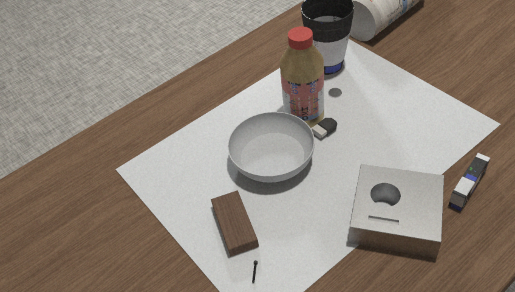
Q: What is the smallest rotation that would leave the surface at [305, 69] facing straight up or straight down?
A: 61 deg.
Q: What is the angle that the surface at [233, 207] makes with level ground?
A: 0 deg.
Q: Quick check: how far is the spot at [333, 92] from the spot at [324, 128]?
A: 84 mm.
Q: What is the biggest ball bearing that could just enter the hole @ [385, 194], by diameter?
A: 33 mm.
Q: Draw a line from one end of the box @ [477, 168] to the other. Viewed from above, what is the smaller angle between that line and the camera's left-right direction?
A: 52 deg.
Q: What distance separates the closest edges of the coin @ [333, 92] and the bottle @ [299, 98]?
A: 24 mm.
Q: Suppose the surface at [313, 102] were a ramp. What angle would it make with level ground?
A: 90 deg.
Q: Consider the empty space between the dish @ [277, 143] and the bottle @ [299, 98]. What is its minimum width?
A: 8 mm.
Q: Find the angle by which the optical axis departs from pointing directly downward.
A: 43 deg.
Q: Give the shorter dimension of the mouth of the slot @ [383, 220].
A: 6 mm.
